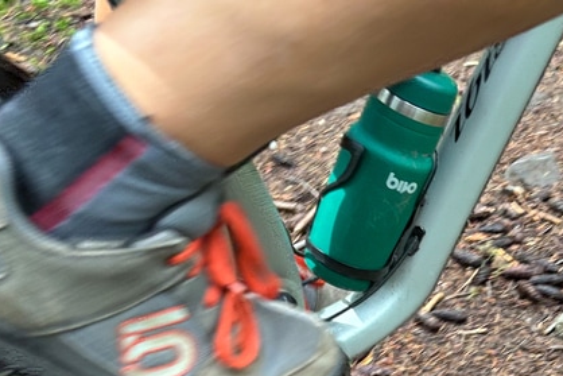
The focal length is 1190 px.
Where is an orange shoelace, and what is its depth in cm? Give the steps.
Position in the image: (232, 283)
Edges: (224, 204), (241, 368)
Apparent size = sqrt((241 - 224)**2 + (368 - 204)**2) = 165 px
Physical size ~ 10.2 cm
Depth = focal length * physical size / apparent size = 1190 * 10.2 / 165 = 73.6 cm
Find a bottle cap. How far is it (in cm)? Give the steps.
Position in the image: (422, 97)
Edges: (376, 97), (457, 96)
Apparent size = sqrt((457 - 376)**2 + (97 - 96)**2) = 81 px
Physical size ~ 5.6 cm
Depth = focal length * physical size / apparent size = 1190 * 5.6 / 81 = 82.3 cm
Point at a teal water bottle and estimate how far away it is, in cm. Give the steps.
Position in the image: (377, 182)
Edges: (329, 282), (431, 72)
Apparent size = sqrt((431 - 329)**2 + (282 - 72)**2) = 233 px
Physical size ~ 16.8 cm
Depth = focal length * physical size / apparent size = 1190 * 16.8 / 233 = 85.8 cm
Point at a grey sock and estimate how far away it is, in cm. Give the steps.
Position in the image: (93, 152)
Edges: (20, 93), (166, 212)
Apparent size = sqrt((166 - 20)**2 + (212 - 93)**2) = 188 px
Physical size ~ 9.9 cm
Depth = focal length * physical size / apparent size = 1190 * 9.9 / 188 = 62.7 cm
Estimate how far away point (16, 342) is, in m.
0.667
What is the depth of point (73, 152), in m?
0.626
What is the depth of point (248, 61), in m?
0.610
